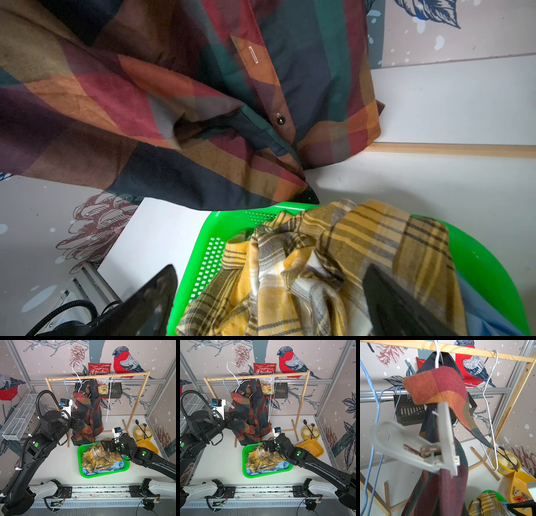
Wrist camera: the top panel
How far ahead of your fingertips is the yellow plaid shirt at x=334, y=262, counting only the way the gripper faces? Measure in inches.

3 inches

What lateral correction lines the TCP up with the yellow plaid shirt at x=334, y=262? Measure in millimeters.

right: 66 millimeters

